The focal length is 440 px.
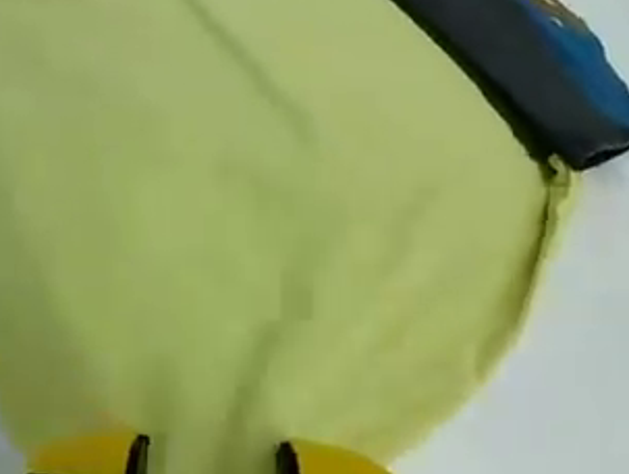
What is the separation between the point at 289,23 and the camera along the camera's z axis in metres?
0.19

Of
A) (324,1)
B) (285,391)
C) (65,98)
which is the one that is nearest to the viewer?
(285,391)

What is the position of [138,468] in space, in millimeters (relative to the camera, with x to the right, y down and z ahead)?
(-37, 53, 83)

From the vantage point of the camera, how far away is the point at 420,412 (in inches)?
5.23

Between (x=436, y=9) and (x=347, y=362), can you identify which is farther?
(x=436, y=9)

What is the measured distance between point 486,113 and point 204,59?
134 mm

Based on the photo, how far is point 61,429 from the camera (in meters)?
0.10

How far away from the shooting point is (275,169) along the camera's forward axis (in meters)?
0.15

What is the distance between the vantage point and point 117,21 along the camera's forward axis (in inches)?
6.61

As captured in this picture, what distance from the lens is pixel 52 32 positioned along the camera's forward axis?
158 millimetres

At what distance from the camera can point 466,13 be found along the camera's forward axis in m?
0.23

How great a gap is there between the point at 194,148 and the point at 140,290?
5.5cm

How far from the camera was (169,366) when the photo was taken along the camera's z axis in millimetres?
119

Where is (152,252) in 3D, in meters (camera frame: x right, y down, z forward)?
(-0.051, 0.005, 0.131)

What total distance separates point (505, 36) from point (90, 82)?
226 millimetres

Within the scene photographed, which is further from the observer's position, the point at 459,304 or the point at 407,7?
the point at 407,7

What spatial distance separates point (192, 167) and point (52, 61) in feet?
0.28

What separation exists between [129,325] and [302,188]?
74mm

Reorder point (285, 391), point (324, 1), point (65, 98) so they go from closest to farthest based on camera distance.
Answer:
point (285, 391) → point (65, 98) → point (324, 1)

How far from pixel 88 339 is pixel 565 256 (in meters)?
0.19

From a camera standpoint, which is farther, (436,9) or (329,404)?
(436,9)

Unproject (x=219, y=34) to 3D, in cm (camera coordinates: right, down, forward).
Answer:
(-3.8, -9.0, 17.7)

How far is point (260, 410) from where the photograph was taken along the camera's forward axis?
0.12 meters
